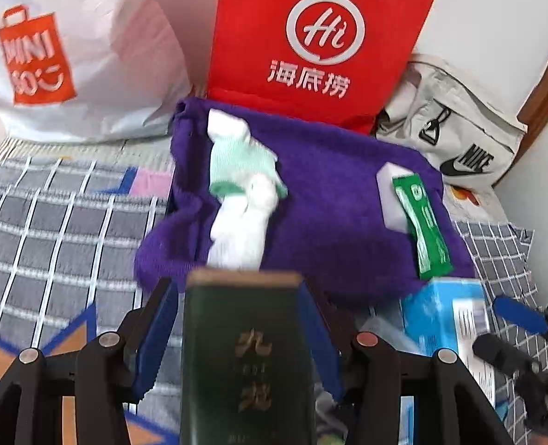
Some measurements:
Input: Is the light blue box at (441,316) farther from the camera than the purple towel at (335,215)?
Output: No
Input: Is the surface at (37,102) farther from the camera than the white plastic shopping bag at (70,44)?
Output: Yes
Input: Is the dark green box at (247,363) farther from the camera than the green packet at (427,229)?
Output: No
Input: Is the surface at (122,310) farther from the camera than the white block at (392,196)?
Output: No
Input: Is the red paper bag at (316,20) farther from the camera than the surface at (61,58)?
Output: Yes
